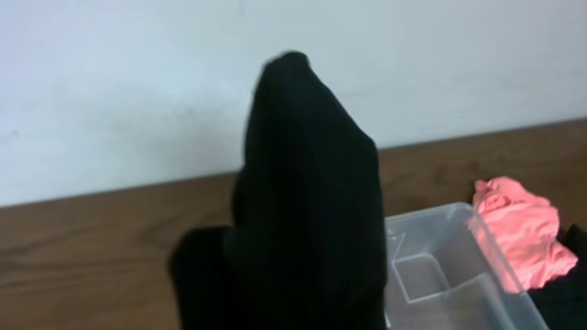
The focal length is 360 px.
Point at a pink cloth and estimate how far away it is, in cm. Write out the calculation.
Location: (521, 218)
Endpoints: (497, 178), (556, 276)
Apparent span = sqrt((556 - 497)**2 + (276 - 178)**2) = 114 px
Real span ~ 19.7 cm
Depth = focal length * real span / apparent span = 360 * 19.7 / 114 = 62.2 cm
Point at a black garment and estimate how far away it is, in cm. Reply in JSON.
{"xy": [306, 300], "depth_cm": 9.5}
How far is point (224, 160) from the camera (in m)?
0.622
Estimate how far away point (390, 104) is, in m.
0.629
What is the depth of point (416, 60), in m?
0.563
